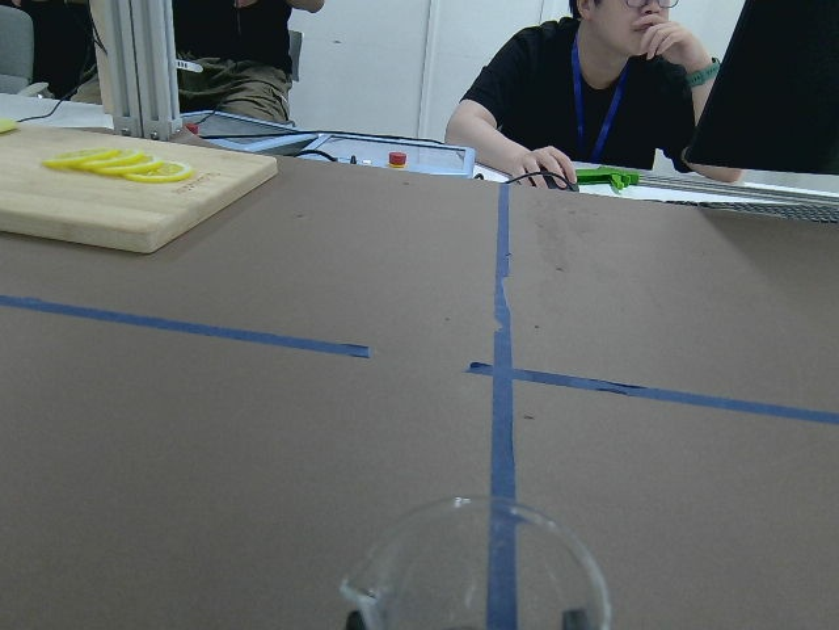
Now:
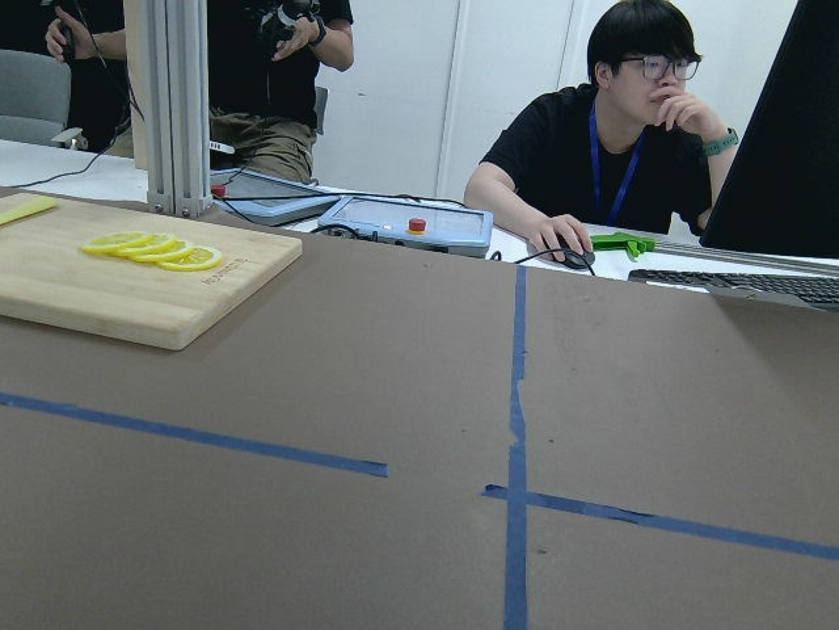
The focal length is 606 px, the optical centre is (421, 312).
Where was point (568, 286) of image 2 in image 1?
[552, 200]
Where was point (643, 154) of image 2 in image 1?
[626, 88]
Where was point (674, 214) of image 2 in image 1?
[658, 151]
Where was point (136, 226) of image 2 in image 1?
[102, 144]
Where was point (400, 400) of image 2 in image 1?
[381, 294]
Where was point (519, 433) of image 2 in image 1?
[504, 321]
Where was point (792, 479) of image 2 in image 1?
[780, 357]
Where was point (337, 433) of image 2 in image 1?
[316, 322]
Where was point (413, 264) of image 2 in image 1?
[393, 182]
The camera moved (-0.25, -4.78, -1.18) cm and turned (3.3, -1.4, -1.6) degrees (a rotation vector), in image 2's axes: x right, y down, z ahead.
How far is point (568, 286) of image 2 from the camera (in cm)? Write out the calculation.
Match in image 1: (552, 200)
Lens distortion: small
Without the rotation = (552, 200) rotated by (-3.3, 1.4, 1.6) degrees = (569, 239)
Shift in y = 239 - 286 = -47 px
Pixels from centre = 239 - 312 = -73 px
Depth = (focal length * move down - pixels from centre * move ahead) / shift = (606 * (-4.78) - (-73) * (-1.18)) / (-47) = (-2896.68 - 86.14) / (-47) = -2982.82 / (-47) = 63.5 cm
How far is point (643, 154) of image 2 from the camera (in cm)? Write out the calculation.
Match in image 1: (626, 88)
Lens distortion: small
Without the rotation = (626, 88) rotated by (-3.3, 1.4, 1.6) degrees = (644, 131)
Shift in y = 131 - 154 = -23 px
Pixels from centre = 131 - 312 = -181 px
Depth = (focal length * move down - pixels from centre * move ahead) / shift = (606 * (-4.78) - (-181) * (-1.18)) / (-23) = (-2896.68 - 213.58) / (-23) = -3110.26 / (-23) = 135.2 cm
